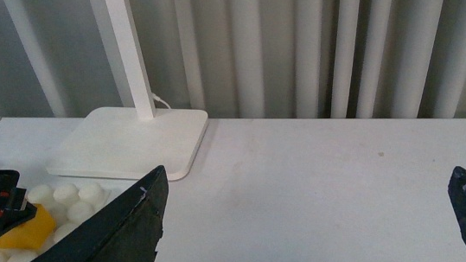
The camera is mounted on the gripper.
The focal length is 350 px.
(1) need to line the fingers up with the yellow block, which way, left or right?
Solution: left
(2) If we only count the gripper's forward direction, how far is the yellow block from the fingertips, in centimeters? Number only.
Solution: 15.1
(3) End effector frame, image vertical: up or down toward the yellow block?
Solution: down
